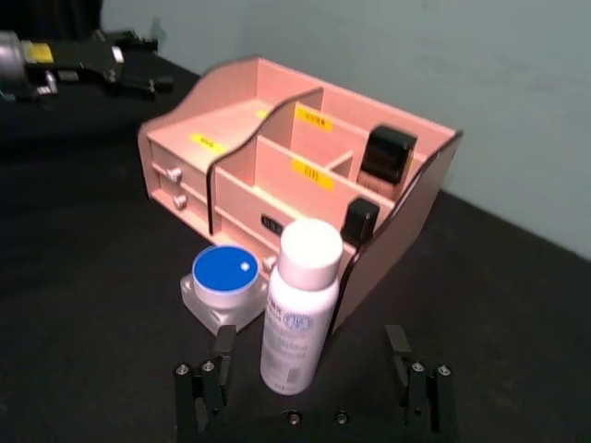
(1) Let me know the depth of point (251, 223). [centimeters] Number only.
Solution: 34.4
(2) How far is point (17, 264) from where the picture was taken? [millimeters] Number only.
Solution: 342
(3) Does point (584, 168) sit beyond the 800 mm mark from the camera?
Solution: No
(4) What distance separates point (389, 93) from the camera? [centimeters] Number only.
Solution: 53.8
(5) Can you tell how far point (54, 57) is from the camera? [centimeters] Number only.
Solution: 38.8
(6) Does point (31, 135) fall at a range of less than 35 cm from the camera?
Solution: No
